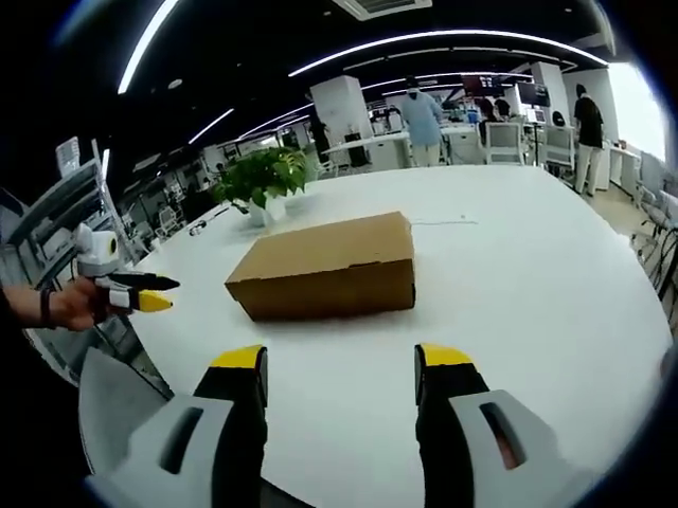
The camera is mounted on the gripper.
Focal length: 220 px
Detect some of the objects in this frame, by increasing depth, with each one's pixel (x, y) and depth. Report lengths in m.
- brown cardboard box: [363, 266]; 0.280 m
- green potted plant: [253, 183]; 0.691 m
- gray office chair: [503, 145]; 1.762 m
- computer monitor: [481, 86]; 1.859 m
- white desk: [389, 150]; 2.978 m
- gray office chair: [170, 223]; 4.180 m

